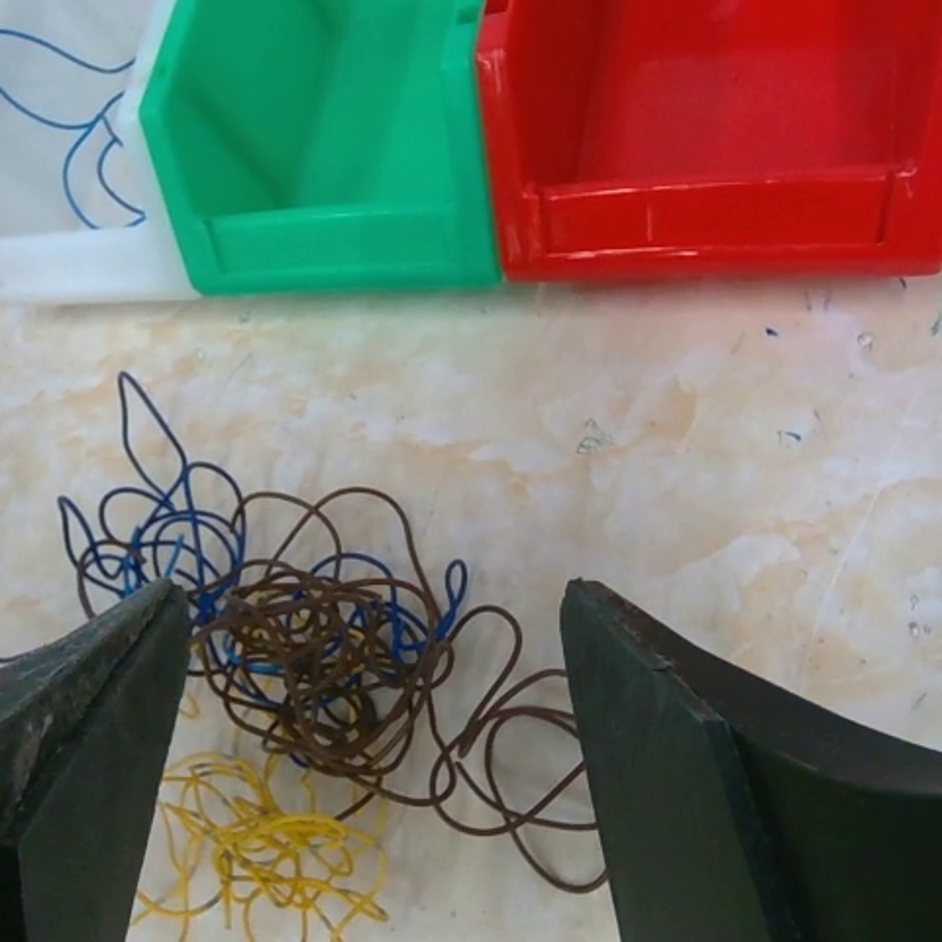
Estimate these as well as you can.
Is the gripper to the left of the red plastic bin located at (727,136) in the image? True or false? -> True.
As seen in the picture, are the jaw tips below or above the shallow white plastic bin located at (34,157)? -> Below.
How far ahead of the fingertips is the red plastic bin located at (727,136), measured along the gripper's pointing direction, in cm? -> 18.8 cm.
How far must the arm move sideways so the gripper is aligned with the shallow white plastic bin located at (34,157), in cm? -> 15.7 cm to the left.
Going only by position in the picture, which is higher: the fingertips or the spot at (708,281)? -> The spot at (708,281).
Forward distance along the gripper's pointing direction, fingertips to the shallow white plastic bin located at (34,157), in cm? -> 26.7 cm.
